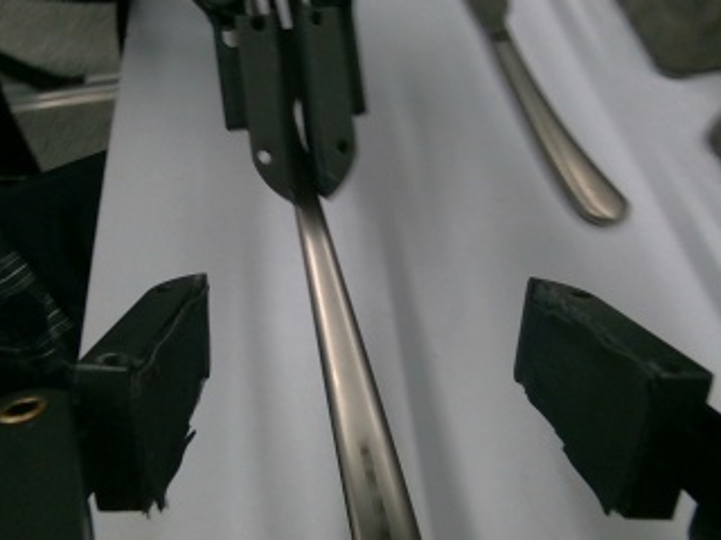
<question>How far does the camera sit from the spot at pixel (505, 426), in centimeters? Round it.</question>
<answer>16</answer>
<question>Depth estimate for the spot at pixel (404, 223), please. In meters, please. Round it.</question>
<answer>0.20</answer>
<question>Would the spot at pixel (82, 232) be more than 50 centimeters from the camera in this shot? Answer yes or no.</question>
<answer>no</answer>
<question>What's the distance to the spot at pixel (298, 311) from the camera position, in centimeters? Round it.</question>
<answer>18</answer>
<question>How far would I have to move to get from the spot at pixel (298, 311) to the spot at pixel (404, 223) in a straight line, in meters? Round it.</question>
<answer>0.06</answer>
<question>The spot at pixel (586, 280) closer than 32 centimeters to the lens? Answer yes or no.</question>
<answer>yes</answer>
